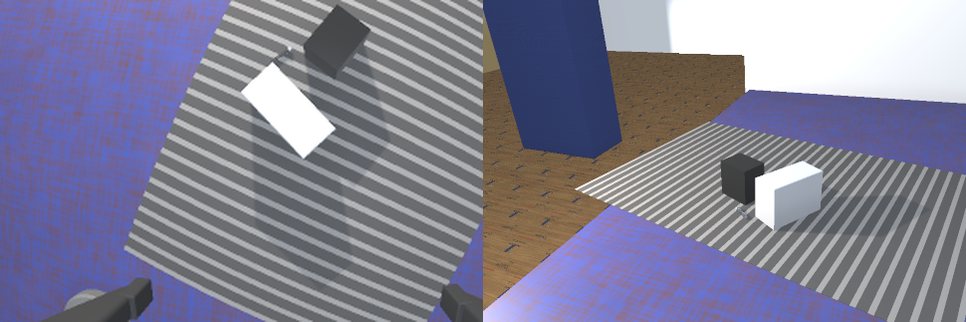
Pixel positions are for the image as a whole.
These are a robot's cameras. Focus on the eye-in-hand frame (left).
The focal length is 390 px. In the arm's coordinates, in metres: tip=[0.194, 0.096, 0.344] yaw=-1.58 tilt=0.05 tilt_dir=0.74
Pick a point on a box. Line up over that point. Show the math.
Box: at (288, 110)
Spot straight below the gripper: (308, 193)
Gap right in the image: about -0.017 m
Gap up in the image: about 0.078 m
Image right, in the arm's axes = (cos(yaw), sin(yaw)) = (cos(-1.58), sin(-1.58)) = (-0.009, -1.000)
Image up, in the arm's axes = (-sin(yaw), cos(yaw)) = (1.000, -0.009)
Move = gap right * image right + gap up * image up = -0.017 * (-0.009, -1.000) + 0.078 * (1.000, -0.009) = (0.078, 0.016) m
Target = tip + move = (0.194, 0.096) + (0.078, 0.016) = (0.272, 0.112) m
Length of the move = sqrt(0.078^2 + 0.016^2) = 0.080 m
Lined up before moving (within 0.02 m)? 0.080 >= 0.02, so no
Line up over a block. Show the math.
Block: at (336, 41)
Spot straight below the gripper: (308, 193)
Gap right in the image: about 0.023 m
Gap up in the image: about 0.138 m
Image right, in the arm's axes = (cos(yaw), sin(yaw)) = (cos(-1.58), sin(-1.58)) = (-0.009, -1.000)
Image up, in the arm's axes = (-sin(yaw), cos(yaw)) = (1.000, -0.009)
Move = gap right * image right + gap up * image up = 0.023 * (-0.009, -1.000) + 0.138 * (1.000, -0.009) = (0.138, -0.024) m
Target = tip + move = (0.194, 0.096) + (0.138, -0.024) = (0.332, 0.072) m
Length of the move = sqrt(0.138^2 + (-0.024)^2) = 0.140 m
Lined up before moving (within 0.02 m)? 0.140 >= 0.02, so no
